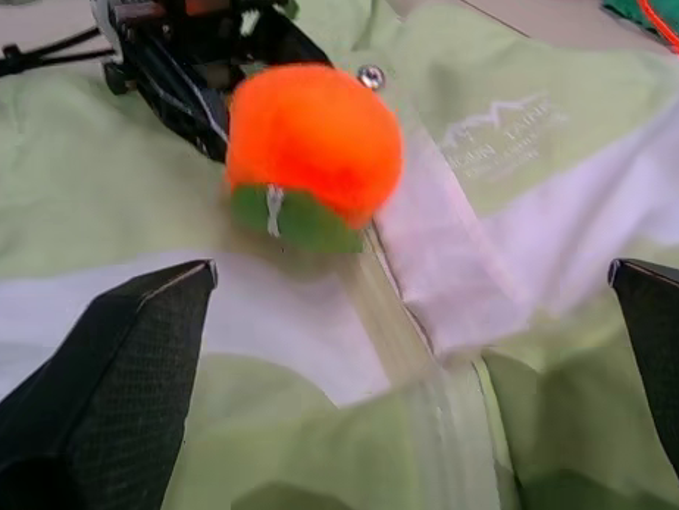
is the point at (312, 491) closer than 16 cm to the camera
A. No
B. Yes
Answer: B
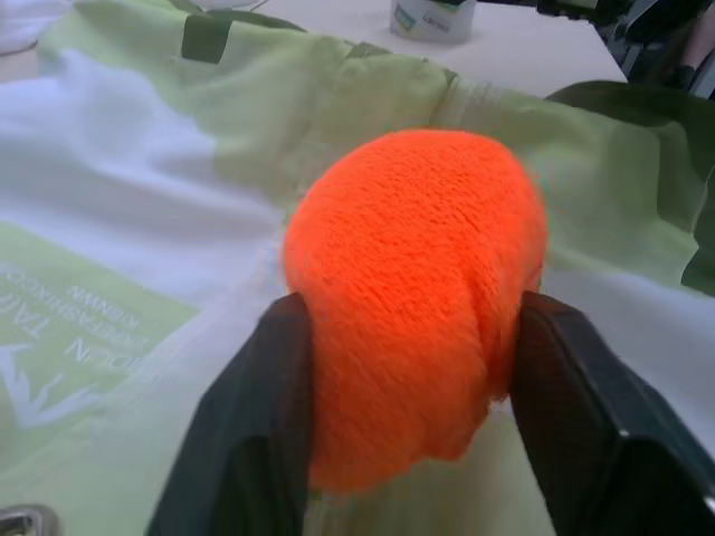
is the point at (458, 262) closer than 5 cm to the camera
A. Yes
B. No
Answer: B
